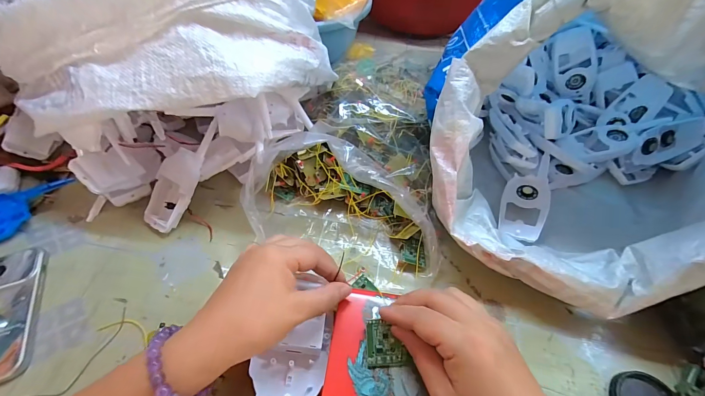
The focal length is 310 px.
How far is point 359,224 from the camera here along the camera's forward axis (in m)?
0.432

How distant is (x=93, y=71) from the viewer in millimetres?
321

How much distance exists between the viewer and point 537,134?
1.631ft

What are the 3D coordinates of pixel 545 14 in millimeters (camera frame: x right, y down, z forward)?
(186, -177, 298)

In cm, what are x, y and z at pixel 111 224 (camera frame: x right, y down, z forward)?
(-31.9, 3.5, 40.9)

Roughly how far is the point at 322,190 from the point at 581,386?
0.364m

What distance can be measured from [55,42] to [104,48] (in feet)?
0.159

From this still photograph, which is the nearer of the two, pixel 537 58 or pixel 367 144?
pixel 367 144

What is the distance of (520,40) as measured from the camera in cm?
30.9

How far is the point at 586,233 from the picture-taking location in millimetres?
447

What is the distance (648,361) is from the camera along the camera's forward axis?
1.144 feet

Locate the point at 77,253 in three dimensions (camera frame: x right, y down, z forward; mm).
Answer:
(-339, 68, 380)

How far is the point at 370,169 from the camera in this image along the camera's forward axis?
1.280ft

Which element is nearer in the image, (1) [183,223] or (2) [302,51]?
(2) [302,51]

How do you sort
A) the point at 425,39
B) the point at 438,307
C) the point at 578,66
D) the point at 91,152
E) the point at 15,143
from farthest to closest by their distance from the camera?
the point at 425,39 > the point at 578,66 > the point at 15,143 > the point at 91,152 > the point at 438,307

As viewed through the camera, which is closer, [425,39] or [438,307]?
[438,307]

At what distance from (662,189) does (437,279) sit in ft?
1.429

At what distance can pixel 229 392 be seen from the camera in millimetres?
297

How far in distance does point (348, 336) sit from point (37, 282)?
1.206 feet

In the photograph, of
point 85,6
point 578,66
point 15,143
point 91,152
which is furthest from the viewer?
point 578,66

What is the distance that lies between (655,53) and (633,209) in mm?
281

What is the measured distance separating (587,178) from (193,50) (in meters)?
0.574

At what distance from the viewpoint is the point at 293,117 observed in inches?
16.82
